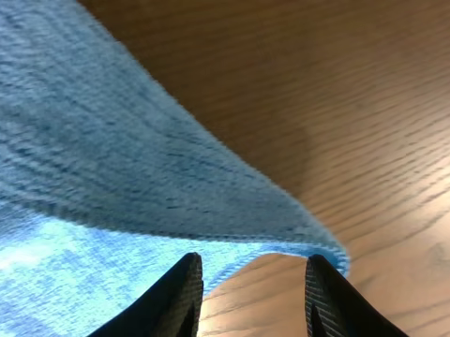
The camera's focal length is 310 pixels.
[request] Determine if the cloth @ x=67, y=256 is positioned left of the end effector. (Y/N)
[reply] Y
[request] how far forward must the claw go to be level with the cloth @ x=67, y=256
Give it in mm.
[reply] Roughly 29 millimetres ahead of the tips.
